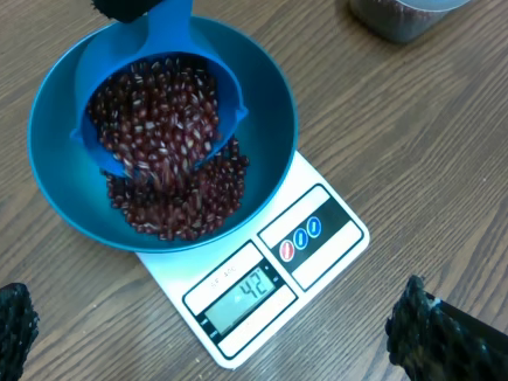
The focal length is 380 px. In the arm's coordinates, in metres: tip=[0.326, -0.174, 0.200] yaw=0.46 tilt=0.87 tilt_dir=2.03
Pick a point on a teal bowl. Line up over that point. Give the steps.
Teal bowl: at (71, 181)
Going straight down, the gripper lands at: (217, 326)
Gap right in the picture ~ -0.100 m
Gap up in the picture ~ 0.090 m
Picture right, in the arm's axes = (cos(yaw), sin(yaw)) = (cos(0.46), sin(0.46)) = (0.896, 0.444)
Picture up, in the arm's axes = (-sin(yaw), cos(yaw)) = (-0.444, 0.896)
Move = gap right * picture right + gap up * picture up = -0.100 * (0.896, 0.444) + 0.090 * (-0.444, 0.896) = (-0.130, 0.036) m
New position = tip + move = (0.326, -0.174) + (-0.130, 0.036) = (0.196, -0.138) m
Length of the move = sqrt((-0.130)**2 + 0.036**2) = 0.135 m
Already lined up (within 0.02 m)? 0.135 >= 0.02, so no
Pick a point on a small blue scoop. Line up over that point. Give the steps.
Small blue scoop: at (131, 42)
Going straight down, the gripper lands at: (217, 326)
Gap right in the picture ~ -0.037 m
Gap up in the picture ~ 0.104 m
Picture right, in the arm's axes = (cos(yaw), sin(yaw)) = (cos(0.46), sin(0.46)) = (0.896, 0.444)
Picture up, in the arm's axes = (-sin(yaw), cos(yaw)) = (-0.444, 0.896)
Move = gap right * picture right + gap up * picture up = -0.037 * (0.896, 0.444) + 0.104 * (-0.444, 0.896) = (-0.079, 0.077) m
New position = tip + move = (0.326, -0.174) + (-0.079, 0.077) = (0.247, -0.097) m
Length of the move = sqrt((-0.079)**2 + 0.077**2) = 0.110 m
Already lined up (within 0.02 m)? 0.110 >= 0.02, so no
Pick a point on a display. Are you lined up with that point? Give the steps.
Display: at (232, 306)
Going straight down, the gripper lands at: (217, 326)
Gap right in the picture ~ 0.011 m
Gap up in the picture ~ 0.013 m
Picture right, in the arm's axes = (cos(yaw), sin(yaw)) = (cos(0.46), sin(0.46)) = (0.896, 0.444)
Picture up, in the arm's axes = (-sin(yaw), cos(yaw)) = (-0.444, 0.896)
Move = gap right * picture right + gap up * picture up = 0.011 * (0.896, 0.444) + 0.013 * (-0.444, 0.896) = (0.004, 0.017) m
New position = tip + move = (0.326, -0.174) + (0.004, 0.017) = (0.330, -0.157) m
Length of the move = sqrt(0.004**2 + 0.017**2) = 0.017 m
Lined up (within 0.02 m)? 0.017 < 0.02, so yes
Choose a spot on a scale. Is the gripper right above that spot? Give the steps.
Scale: at (239, 282)
Going straight down, the gripper lands at: (217, 326)
Gap right in the picture ~ 0.016 m
Gap up in the picture ~ 0.031 m
Picture right, in the arm's axes = (cos(yaw), sin(yaw)) = (cos(0.46), sin(0.46)) = (0.896, 0.444)
Picture up, in the arm's axes = (-sin(yaw), cos(yaw)) = (-0.444, 0.896)
Move = gap right * picture right + gap up * picture up = 0.016 * (0.896, 0.444) + 0.031 * (-0.444, 0.896) = (0.001, 0.035) m
New position = tip + move = (0.326, -0.174) + (0.001, 0.035) = (0.327, -0.139) m
Length of the move = sqrt(0.001**2 + 0.035**2) = 0.035 m
Lined up (within 0.02 m)? 0.035 >= 0.02, so no
